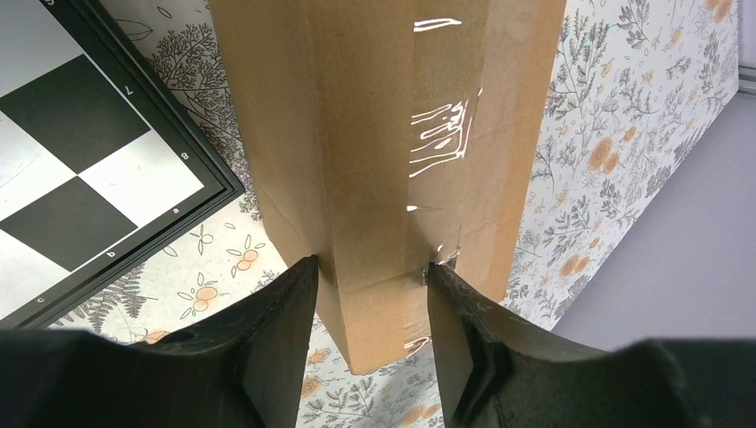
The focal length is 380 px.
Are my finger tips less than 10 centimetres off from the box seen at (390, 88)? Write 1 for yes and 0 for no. 1
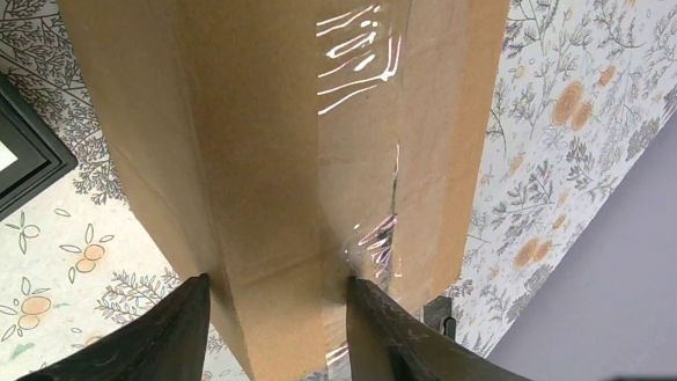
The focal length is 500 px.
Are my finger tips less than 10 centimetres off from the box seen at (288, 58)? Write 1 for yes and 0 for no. 1
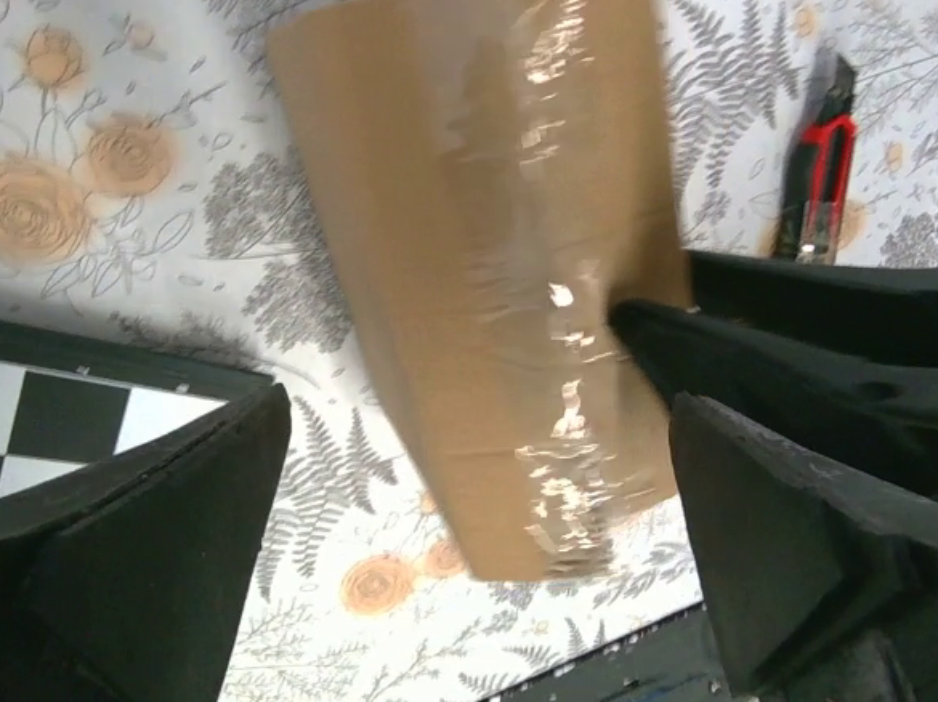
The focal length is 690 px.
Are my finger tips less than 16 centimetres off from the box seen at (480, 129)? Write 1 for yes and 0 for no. 1
